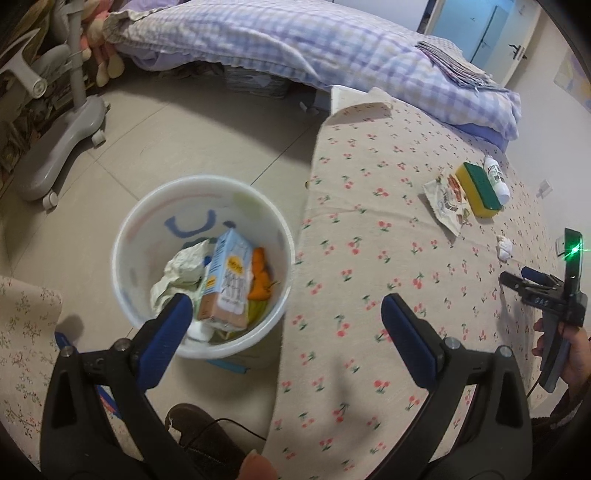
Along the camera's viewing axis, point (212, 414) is 34.7 centimeters out.
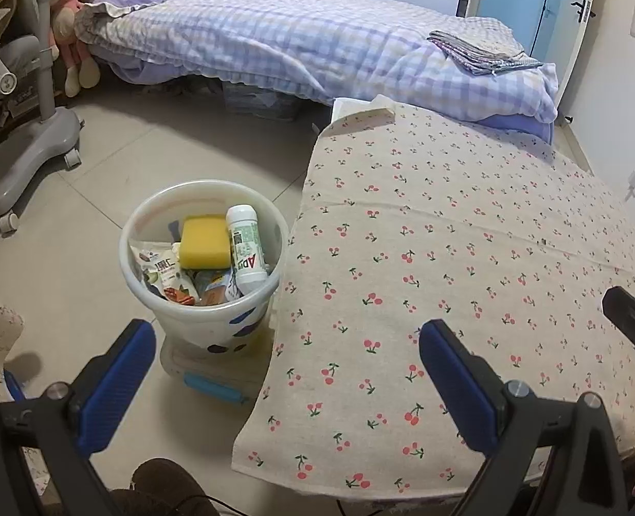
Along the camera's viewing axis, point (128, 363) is 8.0 centimeters out.
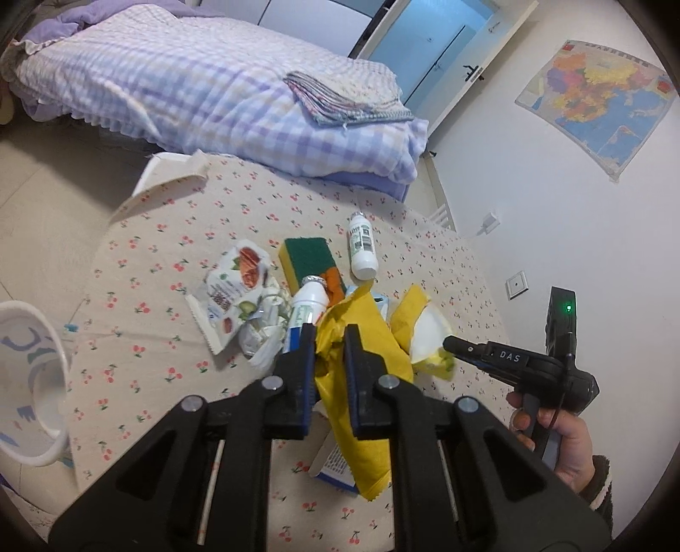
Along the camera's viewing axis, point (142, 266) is 23.8 centimeters out.
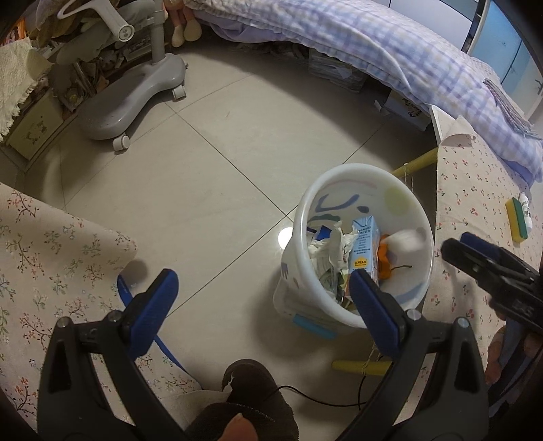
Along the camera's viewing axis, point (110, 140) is 65.4 centimeters out.
